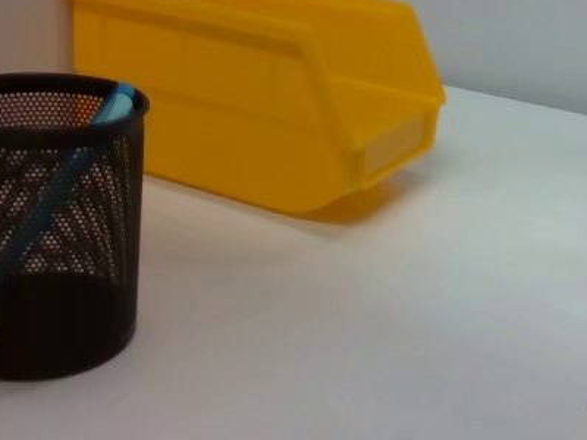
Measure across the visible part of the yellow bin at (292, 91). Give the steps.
Actual span ≈ 23.6 cm
Opposite edges: (74, 58), (435, 124)
Span in the image = √((435 - 74)² + (124 - 58)²) = 367 px
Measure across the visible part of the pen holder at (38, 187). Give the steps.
Actual span ≈ 12.9 cm
Opposite edges: (38, 74), (38, 379)
Span in the image = 379 - 74 = 305 px
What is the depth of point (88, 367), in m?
0.363
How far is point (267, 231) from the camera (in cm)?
51.2
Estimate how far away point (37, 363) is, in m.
0.351
